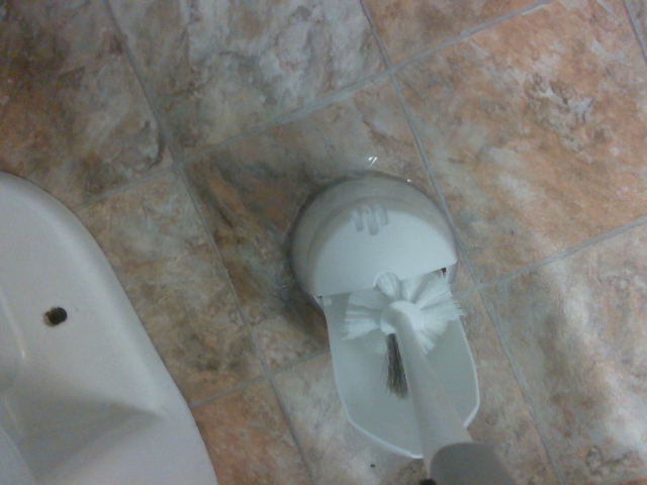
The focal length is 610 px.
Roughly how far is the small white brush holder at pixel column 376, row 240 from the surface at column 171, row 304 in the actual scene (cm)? Best guess: 25.4 centimeters.
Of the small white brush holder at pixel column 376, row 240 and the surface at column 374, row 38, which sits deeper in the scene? I think the surface at column 374, row 38.
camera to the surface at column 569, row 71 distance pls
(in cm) Looks like 50.3 centimeters.
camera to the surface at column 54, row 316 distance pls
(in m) Approximately 0.517 meters.
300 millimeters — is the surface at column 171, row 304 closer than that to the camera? nope
